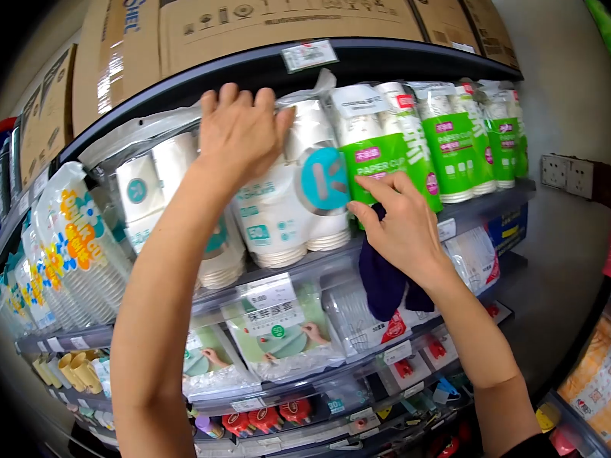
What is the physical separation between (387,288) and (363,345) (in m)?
0.185

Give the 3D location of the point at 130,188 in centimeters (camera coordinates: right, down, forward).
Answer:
(-21.0, -4.9, 22.1)

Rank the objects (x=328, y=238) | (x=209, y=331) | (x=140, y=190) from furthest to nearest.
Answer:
(x=209, y=331) → (x=328, y=238) → (x=140, y=190)

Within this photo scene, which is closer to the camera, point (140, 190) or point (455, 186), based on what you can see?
point (140, 190)

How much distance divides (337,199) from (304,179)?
0.049 metres

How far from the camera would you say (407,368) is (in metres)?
0.454

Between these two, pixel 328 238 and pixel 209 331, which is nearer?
pixel 328 238

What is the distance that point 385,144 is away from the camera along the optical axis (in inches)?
10.72

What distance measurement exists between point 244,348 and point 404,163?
1.248 ft

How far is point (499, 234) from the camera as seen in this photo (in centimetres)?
46.0

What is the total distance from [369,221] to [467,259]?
339mm

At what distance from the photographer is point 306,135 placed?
0.858 feet

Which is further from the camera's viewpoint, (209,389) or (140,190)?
(209,389)

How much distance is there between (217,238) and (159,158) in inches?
4.76

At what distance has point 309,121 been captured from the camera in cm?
25.8

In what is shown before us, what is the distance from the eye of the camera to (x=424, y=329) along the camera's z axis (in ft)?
1.301

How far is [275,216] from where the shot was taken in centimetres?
27.4

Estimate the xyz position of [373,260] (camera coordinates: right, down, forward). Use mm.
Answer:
(78, 36, 261)

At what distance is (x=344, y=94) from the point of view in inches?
10.58

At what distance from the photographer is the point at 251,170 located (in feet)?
0.701

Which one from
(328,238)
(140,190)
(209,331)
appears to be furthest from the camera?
(209,331)

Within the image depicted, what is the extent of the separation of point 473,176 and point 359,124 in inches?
8.78

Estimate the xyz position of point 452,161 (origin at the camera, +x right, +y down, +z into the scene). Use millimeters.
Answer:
(232, -112, 313)
